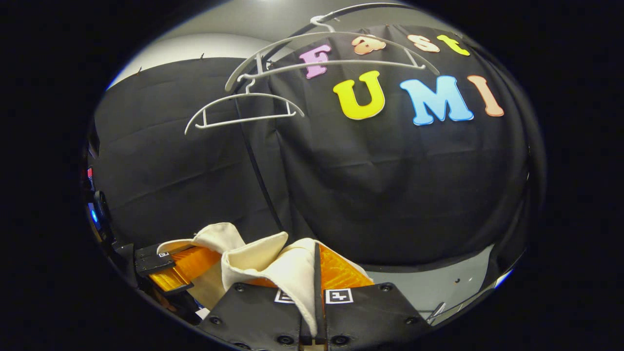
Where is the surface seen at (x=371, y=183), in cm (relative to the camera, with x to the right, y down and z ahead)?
(30.2, 2.5, 77.1)

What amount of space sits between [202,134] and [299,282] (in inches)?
39.94

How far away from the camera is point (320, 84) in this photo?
0.825 m

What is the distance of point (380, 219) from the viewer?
2.528ft

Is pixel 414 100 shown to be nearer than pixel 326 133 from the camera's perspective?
Yes

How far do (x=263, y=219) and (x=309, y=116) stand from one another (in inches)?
31.77

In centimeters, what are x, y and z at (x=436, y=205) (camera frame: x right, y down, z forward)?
(62.8, 15.5, 60.5)

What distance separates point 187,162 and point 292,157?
662 mm

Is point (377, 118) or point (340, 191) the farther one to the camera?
point (340, 191)

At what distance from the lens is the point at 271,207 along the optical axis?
59.5 cm

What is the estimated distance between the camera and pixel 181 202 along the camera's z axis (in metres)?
0.636

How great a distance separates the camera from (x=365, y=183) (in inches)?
30.94

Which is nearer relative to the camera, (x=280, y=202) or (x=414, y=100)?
(x=414, y=100)

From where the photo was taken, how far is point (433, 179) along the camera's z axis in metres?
0.607

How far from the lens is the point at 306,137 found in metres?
0.921

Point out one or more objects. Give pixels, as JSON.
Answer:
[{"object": "black rack post", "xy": [258, 170]}]

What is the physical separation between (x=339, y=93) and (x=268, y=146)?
23.88 inches

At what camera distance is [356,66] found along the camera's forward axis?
687mm
